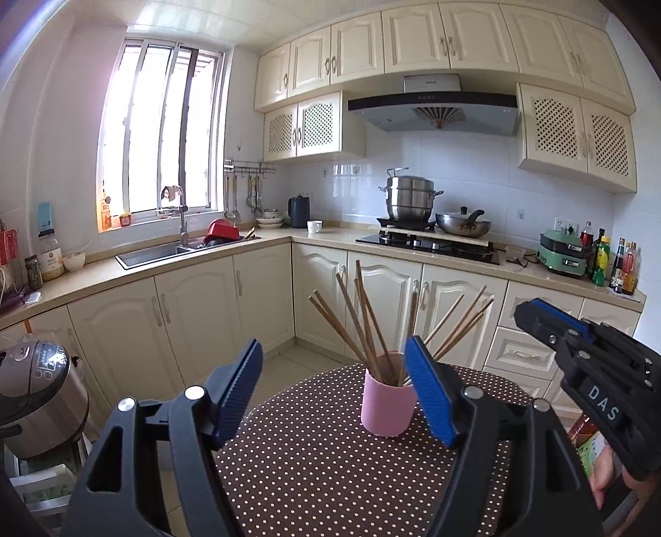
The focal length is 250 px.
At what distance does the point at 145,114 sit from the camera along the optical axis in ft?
3.434

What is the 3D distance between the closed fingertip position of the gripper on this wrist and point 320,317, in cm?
144.9

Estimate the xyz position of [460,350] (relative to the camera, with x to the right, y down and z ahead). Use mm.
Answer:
(618, 359, 1092)

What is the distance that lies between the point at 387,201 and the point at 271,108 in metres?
1.232

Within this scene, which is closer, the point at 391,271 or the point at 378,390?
the point at 378,390

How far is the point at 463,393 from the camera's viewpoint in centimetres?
7.4

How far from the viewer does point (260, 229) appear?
176.6 cm

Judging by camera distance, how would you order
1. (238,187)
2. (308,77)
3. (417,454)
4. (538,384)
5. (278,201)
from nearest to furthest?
(417,454) < (538,384) < (308,77) < (238,187) < (278,201)

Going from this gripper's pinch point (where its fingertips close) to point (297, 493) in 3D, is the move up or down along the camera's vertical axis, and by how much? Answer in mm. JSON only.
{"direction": "down", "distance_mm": 234}

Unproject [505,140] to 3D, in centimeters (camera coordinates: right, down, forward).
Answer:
(105.4, -83.6, 112.5)

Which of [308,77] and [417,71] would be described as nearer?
[417,71]

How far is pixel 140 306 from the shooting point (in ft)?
2.704

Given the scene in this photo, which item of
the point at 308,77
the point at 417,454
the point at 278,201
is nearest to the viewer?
the point at 417,454

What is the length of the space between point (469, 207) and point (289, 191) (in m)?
1.507

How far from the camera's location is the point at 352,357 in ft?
4.932

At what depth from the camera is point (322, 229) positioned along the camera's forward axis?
5.978 ft

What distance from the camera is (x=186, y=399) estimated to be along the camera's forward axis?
68 mm

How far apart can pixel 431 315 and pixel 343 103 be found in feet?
4.539

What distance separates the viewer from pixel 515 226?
124.2 centimetres

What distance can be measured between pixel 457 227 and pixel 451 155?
0.605 m

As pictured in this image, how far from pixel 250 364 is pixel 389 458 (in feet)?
0.986

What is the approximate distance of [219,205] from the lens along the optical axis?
1.690 meters

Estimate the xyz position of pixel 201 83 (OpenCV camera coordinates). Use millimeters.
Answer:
(-998, -1473, 1319)

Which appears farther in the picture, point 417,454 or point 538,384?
point 538,384

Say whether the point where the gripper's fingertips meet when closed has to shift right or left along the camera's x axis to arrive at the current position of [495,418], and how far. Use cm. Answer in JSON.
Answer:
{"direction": "right", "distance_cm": 5.2}

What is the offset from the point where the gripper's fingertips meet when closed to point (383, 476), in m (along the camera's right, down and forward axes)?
(0.066, 0.225, 0.122)

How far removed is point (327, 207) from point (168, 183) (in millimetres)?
1251
